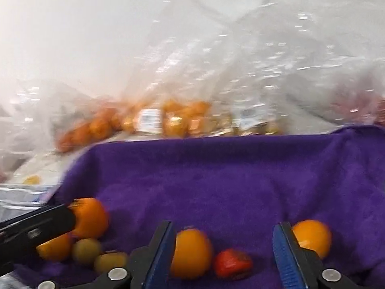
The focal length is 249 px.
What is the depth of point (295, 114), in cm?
30.3
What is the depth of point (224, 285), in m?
0.17
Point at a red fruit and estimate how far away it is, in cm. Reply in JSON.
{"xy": [233, 264], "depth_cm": 16.0}
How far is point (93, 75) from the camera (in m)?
0.45
